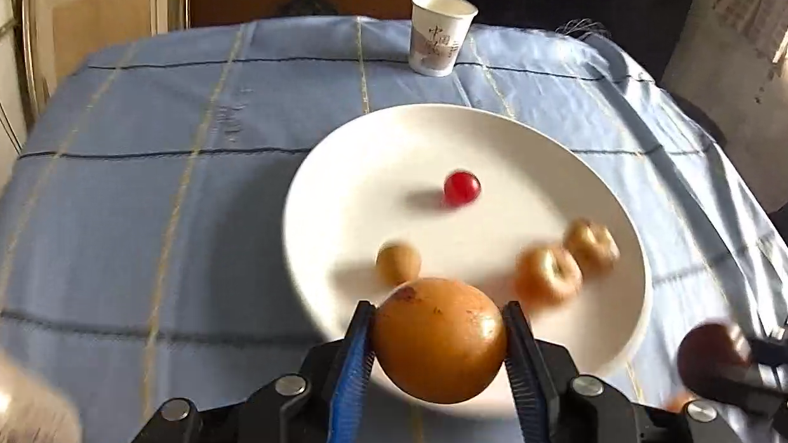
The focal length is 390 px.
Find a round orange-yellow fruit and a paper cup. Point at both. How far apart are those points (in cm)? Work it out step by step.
Round orange-yellow fruit: pixel (440, 348), depth ≈ 9.8 cm
Paper cup: pixel (442, 33), depth ≈ 39.3 cm
Difference across the image ≈ 23.3 cm
Depth difference = 39.3 − 9.8 = 29.5 cm
Straight-line distance = √(difference across the image² + depth difference²) = √(23.3² + 29.5²) = 37.6 cm
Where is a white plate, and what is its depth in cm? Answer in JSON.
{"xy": [380, 154], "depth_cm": 30.5}
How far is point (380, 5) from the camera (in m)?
1.107
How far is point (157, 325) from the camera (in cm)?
19.1
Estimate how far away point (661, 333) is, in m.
0.269
